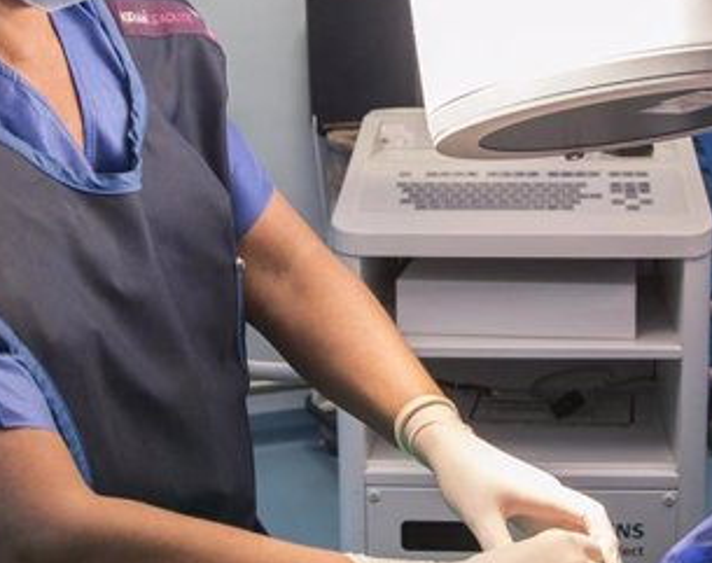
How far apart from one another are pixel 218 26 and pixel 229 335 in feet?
8.44

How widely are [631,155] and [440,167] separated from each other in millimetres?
323

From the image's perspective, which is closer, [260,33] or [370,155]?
[370,155]

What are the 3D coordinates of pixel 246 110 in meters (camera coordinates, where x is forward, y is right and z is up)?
(3.75, -0.31, 0.48)

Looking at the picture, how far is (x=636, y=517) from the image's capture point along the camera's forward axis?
1976 mm

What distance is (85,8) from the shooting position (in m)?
1.30

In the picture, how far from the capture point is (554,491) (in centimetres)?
131

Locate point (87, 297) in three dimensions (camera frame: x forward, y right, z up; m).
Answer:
(1.07, -0.22, -0.01)

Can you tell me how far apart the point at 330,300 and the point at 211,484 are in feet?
0.97

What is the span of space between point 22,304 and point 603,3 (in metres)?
0.50

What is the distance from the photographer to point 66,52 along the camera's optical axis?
123 centimetres

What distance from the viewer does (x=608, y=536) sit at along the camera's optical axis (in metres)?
1.27

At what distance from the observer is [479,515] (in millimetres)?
1305

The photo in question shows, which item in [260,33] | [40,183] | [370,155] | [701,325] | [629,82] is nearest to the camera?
[629,82]

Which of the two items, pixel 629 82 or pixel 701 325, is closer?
pixel 629 82

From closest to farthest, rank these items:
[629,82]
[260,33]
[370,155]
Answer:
[629,82] → [370,155] → [260,33]

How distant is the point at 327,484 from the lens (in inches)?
138

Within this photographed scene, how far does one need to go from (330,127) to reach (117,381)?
8.41ft

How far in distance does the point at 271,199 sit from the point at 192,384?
0.31 m

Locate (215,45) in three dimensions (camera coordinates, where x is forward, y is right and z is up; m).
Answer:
(1.39, -0.15, 0.25)

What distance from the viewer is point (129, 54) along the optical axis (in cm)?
129

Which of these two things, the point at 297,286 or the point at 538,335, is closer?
the point at 297,286

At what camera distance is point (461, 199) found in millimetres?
2081
